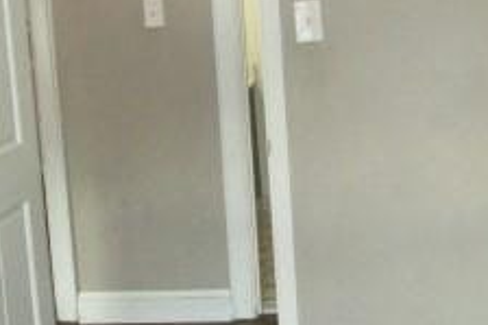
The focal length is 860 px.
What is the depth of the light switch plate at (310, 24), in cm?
247.3
